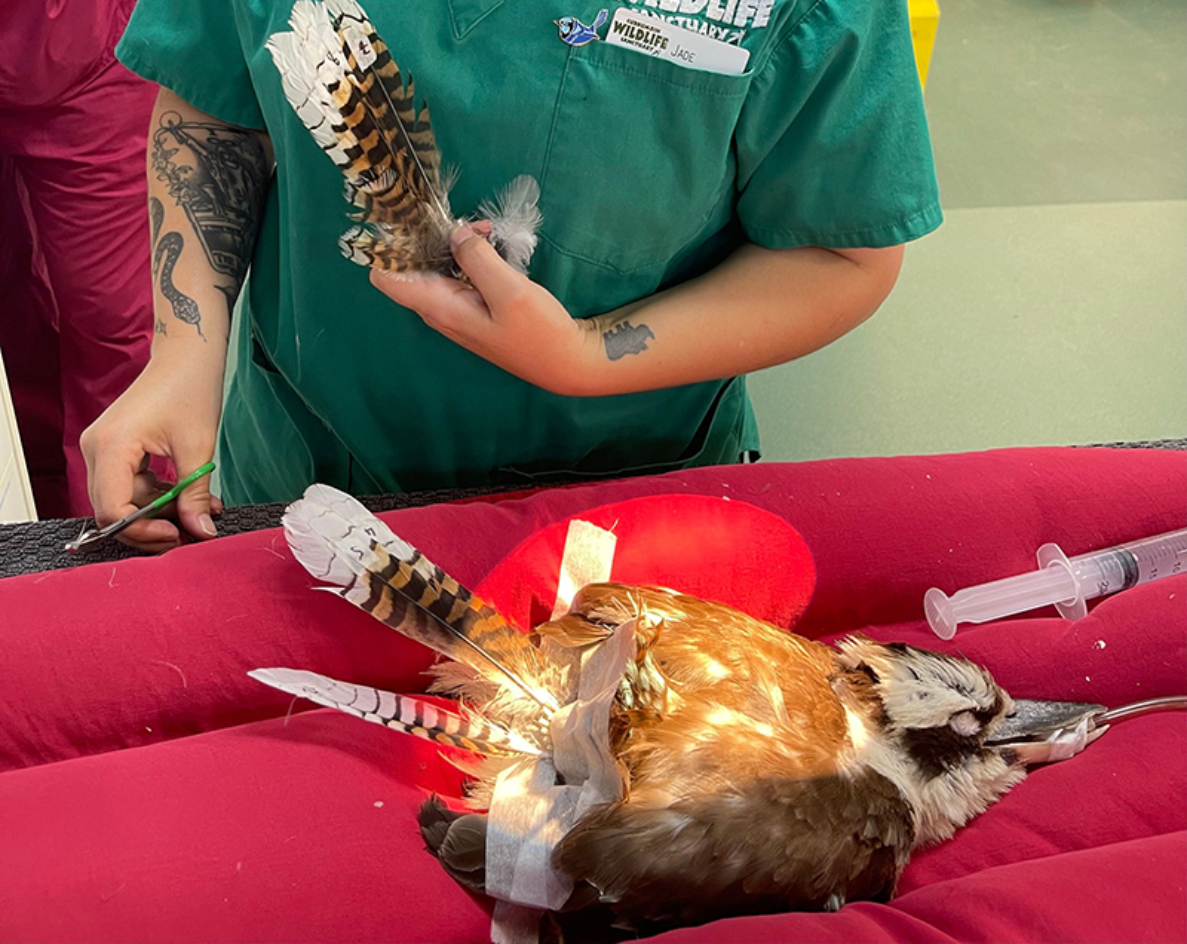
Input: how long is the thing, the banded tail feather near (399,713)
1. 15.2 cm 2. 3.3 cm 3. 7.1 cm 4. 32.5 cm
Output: 1
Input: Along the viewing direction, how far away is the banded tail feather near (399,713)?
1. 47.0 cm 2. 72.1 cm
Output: 2
